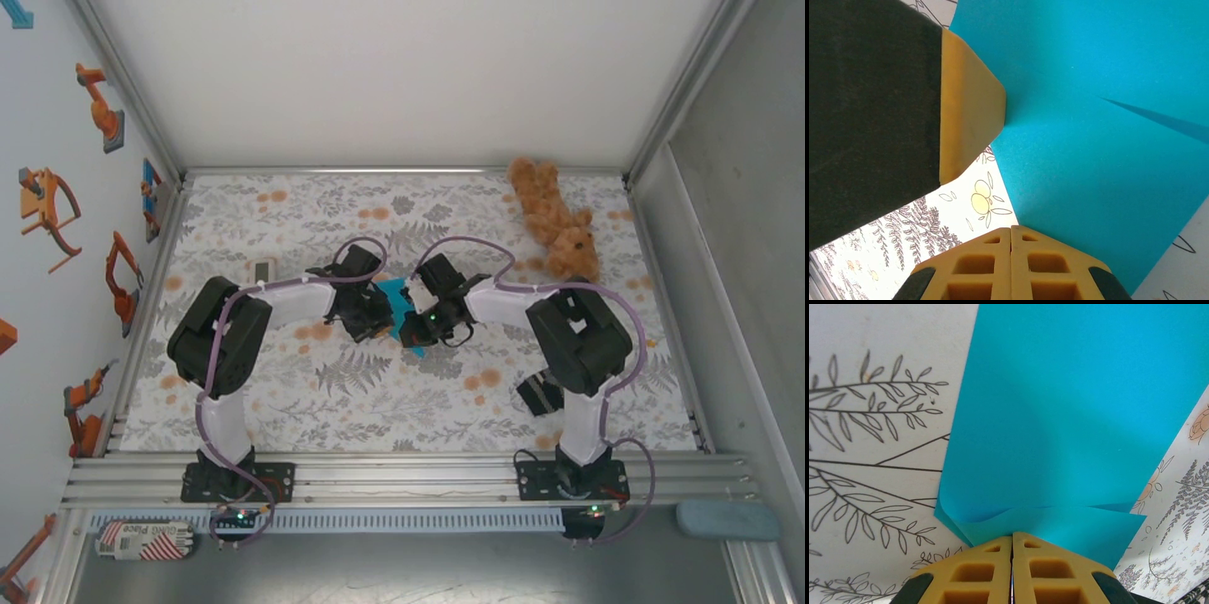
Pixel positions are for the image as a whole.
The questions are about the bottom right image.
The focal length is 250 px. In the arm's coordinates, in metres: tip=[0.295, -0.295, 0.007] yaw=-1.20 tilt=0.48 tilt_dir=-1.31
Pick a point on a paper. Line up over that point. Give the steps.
Paper: at (1072, 416)
Spot straight below the gripper: (1010, 544)
Gap right in the image ~ 0.022 m
Gap up in the image ~ 0.048 m
Image right, in the arm's axes = (cos(yaw), sin(yaw)) = (cos(-1.20), sin(-1.20)) = (0.362, -0.932)
Image up, in the arm's axes = (-sin(yaw), cos(yaw)) = (0.932, 0.362)
Move = gap right * image right + gap up * image up = 0.022 * (0.362, -0.932) + 0.048 * (0.932, 0.362) = (0.053, -0.003) m
Goal = tip + move = (0.295, -0.295) + (0.053, -0.003) = (0.348, -0.298) m
Length of the move = sqrt(0.053**2 + (-0.003)**2) = 0.053 m
Lined up to begin with (within 0.02 m)? 0.053 >= 0.02, so no
